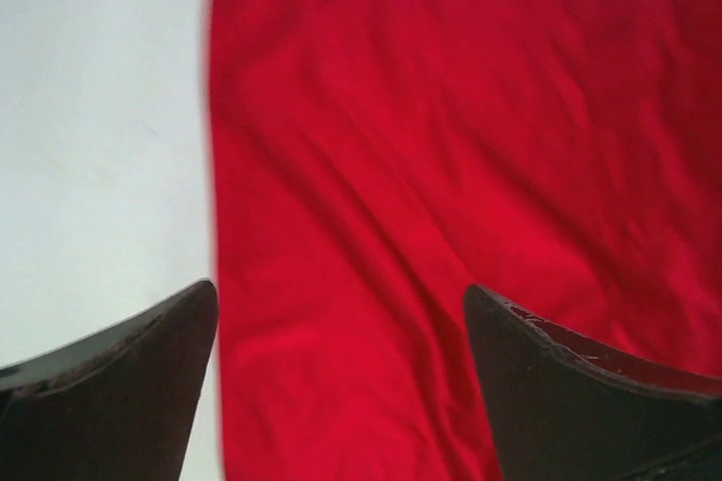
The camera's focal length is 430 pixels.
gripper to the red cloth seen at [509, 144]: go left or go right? right
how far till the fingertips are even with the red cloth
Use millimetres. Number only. 187
